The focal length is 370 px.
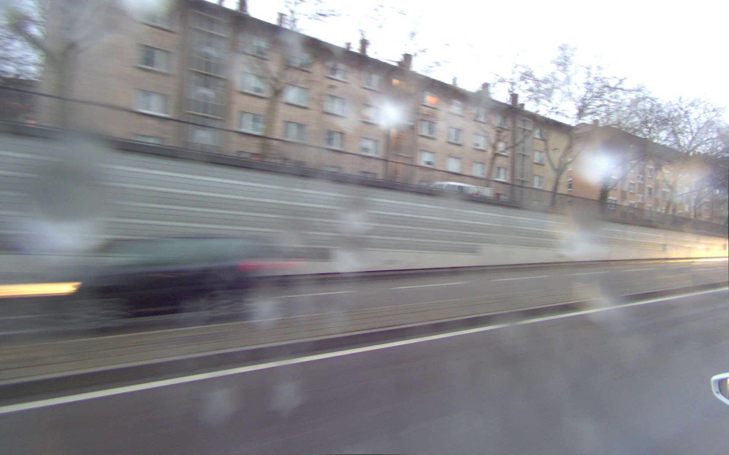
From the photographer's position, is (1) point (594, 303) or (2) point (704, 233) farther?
(2) point (704, 233)

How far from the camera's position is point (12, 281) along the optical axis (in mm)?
9933

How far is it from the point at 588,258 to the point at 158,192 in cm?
2430

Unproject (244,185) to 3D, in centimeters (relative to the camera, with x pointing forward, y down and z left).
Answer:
(1306, -149, 429)

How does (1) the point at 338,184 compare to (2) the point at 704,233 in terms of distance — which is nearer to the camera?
(1) the point at 338,184

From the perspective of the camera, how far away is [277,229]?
44.8ft

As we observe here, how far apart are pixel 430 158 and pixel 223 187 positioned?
84.3 feet

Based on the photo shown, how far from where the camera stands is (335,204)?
14823mm

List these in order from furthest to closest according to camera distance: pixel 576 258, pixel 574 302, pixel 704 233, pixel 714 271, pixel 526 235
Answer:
pixel 704 233 → pixel 576 258 → pixel 526 235 → pixel 714 271 → pixel 574 302

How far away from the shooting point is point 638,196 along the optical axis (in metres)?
55.4

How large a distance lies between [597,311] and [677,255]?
30.9 m

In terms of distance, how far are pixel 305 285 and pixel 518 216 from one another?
643 inches

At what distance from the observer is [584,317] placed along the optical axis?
704 cm

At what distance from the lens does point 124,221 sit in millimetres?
11281

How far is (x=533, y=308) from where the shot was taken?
6.68 m

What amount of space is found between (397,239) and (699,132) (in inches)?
1708

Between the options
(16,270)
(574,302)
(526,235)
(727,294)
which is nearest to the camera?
(574,302)

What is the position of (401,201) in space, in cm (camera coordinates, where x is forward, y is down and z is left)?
(1645, -122, -150)

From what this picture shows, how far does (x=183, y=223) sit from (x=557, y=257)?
20.0 meters

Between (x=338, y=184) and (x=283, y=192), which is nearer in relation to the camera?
(x=283, y=192)

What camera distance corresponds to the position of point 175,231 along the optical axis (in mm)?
11962

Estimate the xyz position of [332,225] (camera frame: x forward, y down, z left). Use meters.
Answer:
(14.74, -0.18, 1.38)

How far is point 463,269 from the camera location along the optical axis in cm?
1744
